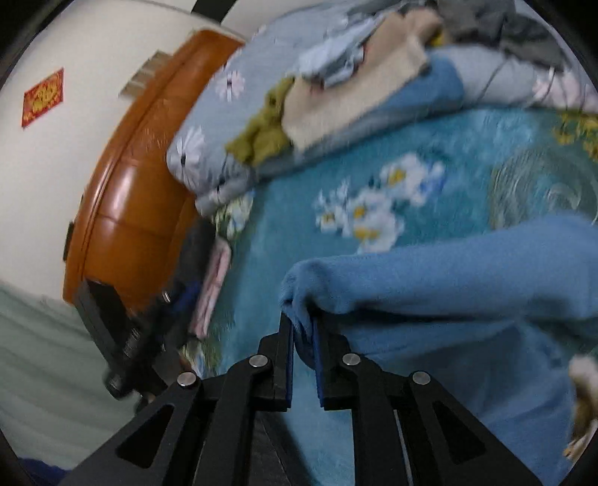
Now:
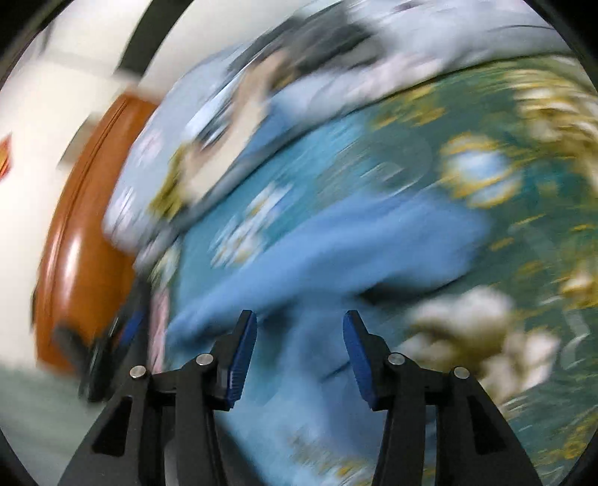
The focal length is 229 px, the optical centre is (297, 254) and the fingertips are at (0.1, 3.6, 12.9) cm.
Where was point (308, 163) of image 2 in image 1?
[472, 146]
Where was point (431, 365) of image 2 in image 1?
out of view
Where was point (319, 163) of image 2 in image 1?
[487, 152]
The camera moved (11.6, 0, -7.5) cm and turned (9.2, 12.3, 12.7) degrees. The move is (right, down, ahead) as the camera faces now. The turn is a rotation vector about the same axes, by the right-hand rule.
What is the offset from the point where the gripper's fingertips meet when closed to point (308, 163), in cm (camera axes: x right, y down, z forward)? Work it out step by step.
Same point in image 1: (472, 146)
Lens distortion: too large to triangulate
Estimated depth: about 30.2 cm
Right of the camera: about 1.5 cm
Down from the camera: about -12.8 cm
Offset = (right, down, depth) - fingertips = (1.5, -12.8, 30.2) - (0.1, 3.6, 12.9) = (1.4, -16.4, 17.3) cm
Is that point where the fingertips would close? no
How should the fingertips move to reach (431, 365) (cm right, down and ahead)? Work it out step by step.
Same point in image 1: out of view, so can't triangulate
Estimated depth: about 14.2 cm
Right of the camera: about 10.6 cm
Down from the camera: about 8.7 cm
Offset = (right, down, depth) - fingertips = (10.6, 8.7, 14.2) - (0.1, 3.6, 12.9) = (10.5, 5.1, 1.3) cm
Is that point where the fingertips would close? no
